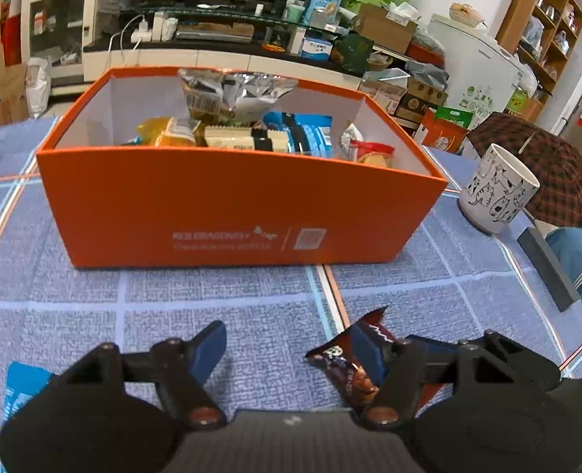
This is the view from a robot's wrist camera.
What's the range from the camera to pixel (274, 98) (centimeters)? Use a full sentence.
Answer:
The camera is separated from pixel (274, 98) by 22.7 cm.
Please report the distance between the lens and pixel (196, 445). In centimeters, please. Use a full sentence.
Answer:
In this image, the depth of pixel (196, 445) is roughly 4.8 cm.
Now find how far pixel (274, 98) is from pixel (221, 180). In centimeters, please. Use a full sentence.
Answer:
distance from pixel (221, 180) to pixel (274, 98) is roughly 10.4 cm
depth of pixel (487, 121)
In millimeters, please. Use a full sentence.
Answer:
From the viewpoint of this photo, pixel (487, 121) is 1180 mm away.
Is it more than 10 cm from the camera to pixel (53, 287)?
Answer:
yes
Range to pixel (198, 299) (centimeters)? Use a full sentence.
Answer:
The estimated depth of pixel (198, 299) from the camera is 20.3 cm.
